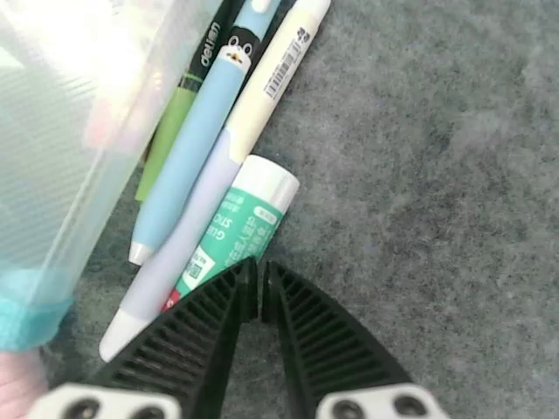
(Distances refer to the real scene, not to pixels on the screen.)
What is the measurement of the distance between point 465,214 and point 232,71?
9.9cm

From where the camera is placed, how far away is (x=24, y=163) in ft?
0.412

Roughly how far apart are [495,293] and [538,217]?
35 mm

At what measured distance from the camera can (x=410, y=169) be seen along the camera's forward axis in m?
0.147

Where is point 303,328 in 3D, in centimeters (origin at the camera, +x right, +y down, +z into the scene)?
(0.4, 2.9, 9.8)

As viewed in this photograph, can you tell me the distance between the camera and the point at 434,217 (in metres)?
0.147

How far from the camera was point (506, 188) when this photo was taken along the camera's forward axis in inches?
5.99

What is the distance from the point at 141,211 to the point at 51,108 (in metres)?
0.045

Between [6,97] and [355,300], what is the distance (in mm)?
136

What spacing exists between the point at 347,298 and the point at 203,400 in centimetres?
7.0

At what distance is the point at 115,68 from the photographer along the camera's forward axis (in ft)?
0.427

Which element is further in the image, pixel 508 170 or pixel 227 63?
pixel 508 170

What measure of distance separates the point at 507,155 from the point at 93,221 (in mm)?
152

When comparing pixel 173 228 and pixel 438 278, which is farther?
pixel 438 278

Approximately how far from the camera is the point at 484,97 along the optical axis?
0.505ft

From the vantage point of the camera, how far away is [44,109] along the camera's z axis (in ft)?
0.419

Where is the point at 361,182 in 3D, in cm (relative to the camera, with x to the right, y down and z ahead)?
(2.7, -1.0, 14.4)

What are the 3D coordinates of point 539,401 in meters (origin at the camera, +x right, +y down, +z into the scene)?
(0.095, 0.072, 0.147)

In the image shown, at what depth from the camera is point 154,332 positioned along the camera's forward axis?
96mm

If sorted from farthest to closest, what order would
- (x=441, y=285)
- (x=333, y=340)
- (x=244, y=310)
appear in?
(x=441, y=285) > (x=244, y=310) > (x=333, y=340)

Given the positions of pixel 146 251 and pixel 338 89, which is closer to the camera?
pixel 146 251

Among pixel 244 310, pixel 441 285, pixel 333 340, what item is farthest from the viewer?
pixel 441 285

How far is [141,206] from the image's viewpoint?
126 mm
